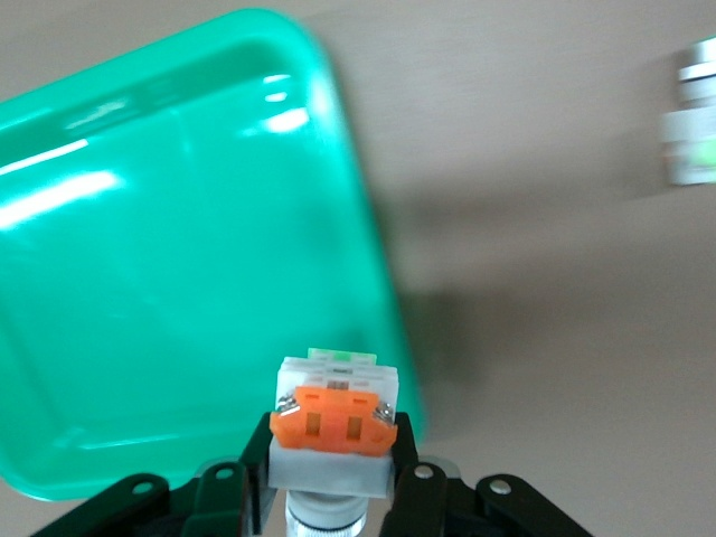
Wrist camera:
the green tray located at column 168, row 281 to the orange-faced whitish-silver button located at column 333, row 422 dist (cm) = 20
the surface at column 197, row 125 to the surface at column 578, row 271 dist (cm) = 23
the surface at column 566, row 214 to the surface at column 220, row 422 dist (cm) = 26
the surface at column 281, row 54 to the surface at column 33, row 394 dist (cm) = 32
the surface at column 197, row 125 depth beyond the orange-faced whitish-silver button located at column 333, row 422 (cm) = 13
